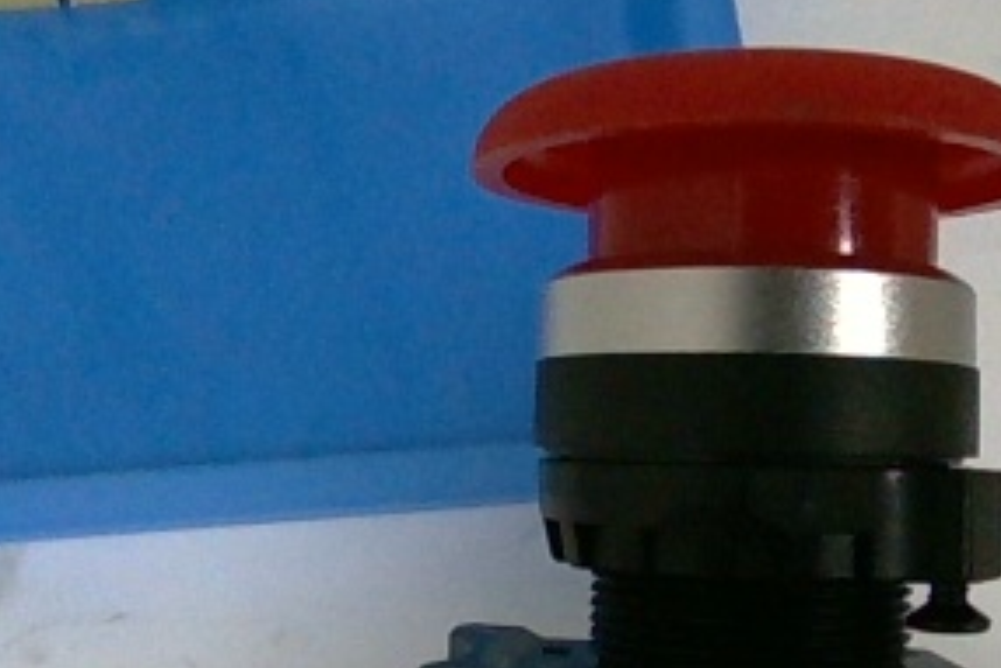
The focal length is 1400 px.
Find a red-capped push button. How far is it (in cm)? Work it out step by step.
Pixel: (708, 159)
Opposite edges: (767, 262), (769, 49)
Size in pixels = √((769 - 767)² + (262 - 49)²) = 213 px
True size ≈ 1.2 cm
Distance = focal length × true size / size in pixels = 1400 × 1.2 / 213 = 7.9 cm
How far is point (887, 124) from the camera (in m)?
0.075
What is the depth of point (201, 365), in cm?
32.3
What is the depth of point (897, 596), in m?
0.082
